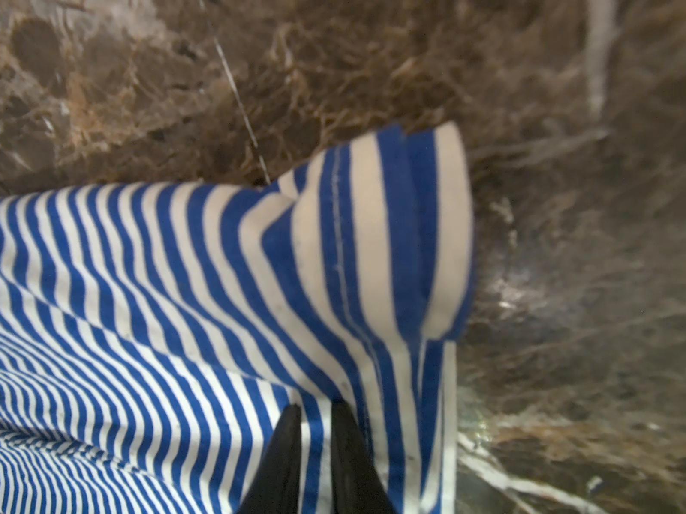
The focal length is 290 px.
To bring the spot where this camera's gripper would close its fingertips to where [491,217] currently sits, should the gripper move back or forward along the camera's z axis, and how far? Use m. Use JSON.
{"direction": "back", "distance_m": 0.030}

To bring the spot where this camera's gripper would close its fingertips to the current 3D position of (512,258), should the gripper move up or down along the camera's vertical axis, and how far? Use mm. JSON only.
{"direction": "up", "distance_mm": 50}

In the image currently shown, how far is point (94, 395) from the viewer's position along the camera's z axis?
0.12m

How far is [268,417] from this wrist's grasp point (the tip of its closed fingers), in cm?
1.8

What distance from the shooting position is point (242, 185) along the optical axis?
0.234 ft

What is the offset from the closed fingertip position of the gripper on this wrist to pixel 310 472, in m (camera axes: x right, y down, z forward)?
(-0.003, 0.020, 0.006)

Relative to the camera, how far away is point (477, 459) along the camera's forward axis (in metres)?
0.10

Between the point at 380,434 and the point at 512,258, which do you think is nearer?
the point at 512,258

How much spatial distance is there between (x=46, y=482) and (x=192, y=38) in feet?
0.76

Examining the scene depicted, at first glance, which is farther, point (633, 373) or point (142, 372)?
point (142, 372)

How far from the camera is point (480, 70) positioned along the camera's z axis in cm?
5.5

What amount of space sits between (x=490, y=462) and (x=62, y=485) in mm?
216

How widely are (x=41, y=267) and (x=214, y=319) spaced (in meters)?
0.07

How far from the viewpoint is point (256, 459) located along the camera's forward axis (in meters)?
0.11

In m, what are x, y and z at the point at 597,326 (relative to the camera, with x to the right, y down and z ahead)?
(0.057, 0.015, 0.071)

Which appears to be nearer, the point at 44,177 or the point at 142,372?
the point at 44,177

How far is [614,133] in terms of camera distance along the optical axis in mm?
56

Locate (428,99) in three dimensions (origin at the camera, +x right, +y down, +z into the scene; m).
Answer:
(0.016, -0.029, 0.058)

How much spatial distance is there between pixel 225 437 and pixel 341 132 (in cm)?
11.2

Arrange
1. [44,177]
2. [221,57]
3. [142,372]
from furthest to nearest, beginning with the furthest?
[142,372] > [44,177] > [221,57]

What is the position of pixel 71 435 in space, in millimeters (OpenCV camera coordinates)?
(-140, 86, 135)

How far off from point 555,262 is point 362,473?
0.199ft

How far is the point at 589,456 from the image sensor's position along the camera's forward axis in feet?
0.28

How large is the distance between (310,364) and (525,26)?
0.08m

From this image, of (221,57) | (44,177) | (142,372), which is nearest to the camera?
(221,57)

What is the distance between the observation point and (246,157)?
6.8cm

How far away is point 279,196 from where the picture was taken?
67 millimetres
